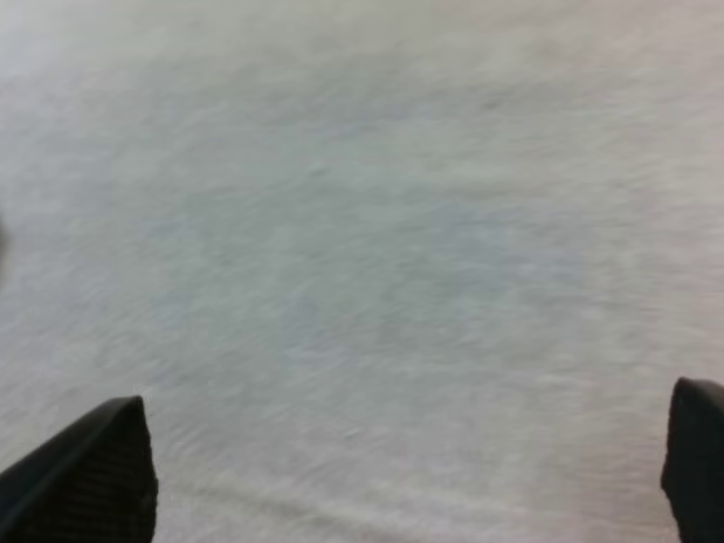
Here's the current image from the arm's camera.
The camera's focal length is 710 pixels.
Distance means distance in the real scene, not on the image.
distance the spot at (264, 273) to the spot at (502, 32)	22.1 cm
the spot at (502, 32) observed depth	47.2 cm
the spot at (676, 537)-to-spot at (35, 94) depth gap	30.4 cm
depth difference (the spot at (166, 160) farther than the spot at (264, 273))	7.5 cm
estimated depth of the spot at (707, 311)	35.1 cm
